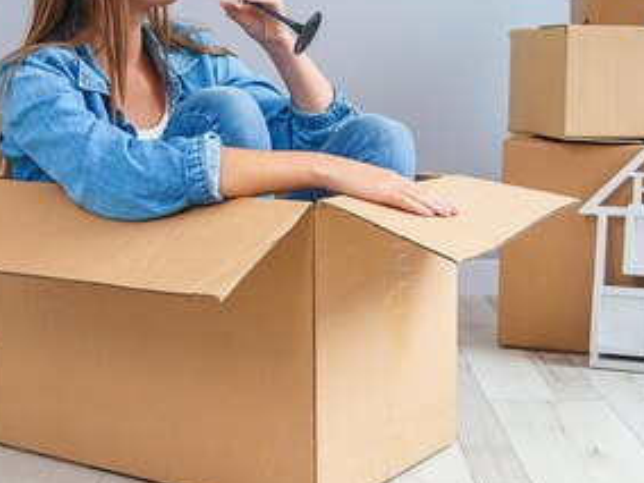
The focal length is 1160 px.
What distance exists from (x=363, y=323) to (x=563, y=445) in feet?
1.17

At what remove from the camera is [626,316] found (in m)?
1.79

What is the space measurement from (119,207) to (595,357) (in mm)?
908

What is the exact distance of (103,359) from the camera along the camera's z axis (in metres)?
1.32

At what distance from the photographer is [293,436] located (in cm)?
119

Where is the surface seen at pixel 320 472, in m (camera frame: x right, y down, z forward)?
(0.00, 0.23, 1.19)

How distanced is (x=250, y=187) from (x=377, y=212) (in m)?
0.14

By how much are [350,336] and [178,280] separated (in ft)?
0.79

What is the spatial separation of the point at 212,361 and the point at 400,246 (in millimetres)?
248

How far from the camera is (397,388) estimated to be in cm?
133

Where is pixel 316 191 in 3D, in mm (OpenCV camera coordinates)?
(-7, -58, 1354)

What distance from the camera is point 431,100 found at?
2.21 meters

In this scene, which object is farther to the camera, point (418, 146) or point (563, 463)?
point (418, 146)

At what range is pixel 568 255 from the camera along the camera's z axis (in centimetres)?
185

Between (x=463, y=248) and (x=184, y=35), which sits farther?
(x=184, y=35)

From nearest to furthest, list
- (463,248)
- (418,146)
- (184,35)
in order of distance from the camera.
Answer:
(463,248) < (184,35) < (418,146)

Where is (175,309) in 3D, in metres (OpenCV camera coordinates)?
(-0.16, 0.07, 1.25)

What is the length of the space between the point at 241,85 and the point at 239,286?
439 millimetres

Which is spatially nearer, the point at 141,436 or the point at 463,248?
the point at 463,248

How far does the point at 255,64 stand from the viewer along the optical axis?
2181 millimetres

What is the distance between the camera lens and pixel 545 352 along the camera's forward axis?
1893 millimetres

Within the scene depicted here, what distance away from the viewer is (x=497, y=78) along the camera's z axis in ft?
7.25

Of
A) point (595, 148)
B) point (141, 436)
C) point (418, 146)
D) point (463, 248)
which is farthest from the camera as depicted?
point (418, 146)
